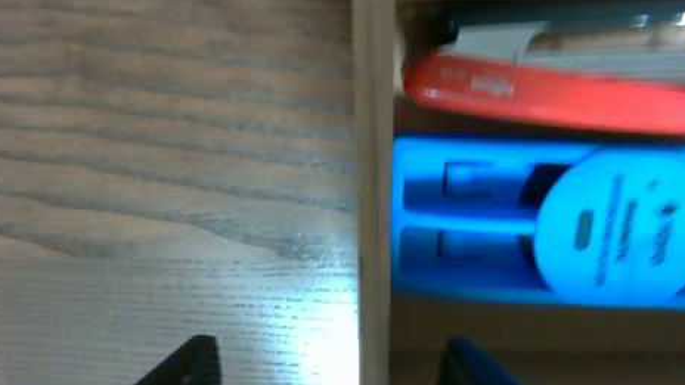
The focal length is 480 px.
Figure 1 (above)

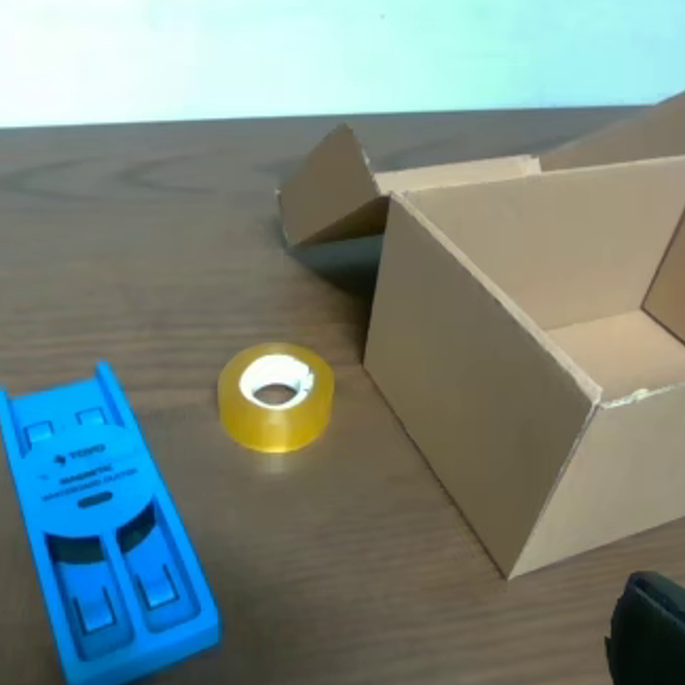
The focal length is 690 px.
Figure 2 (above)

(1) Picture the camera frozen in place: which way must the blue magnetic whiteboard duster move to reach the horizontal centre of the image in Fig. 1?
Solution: left
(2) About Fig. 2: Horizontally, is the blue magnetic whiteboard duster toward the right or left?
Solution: left
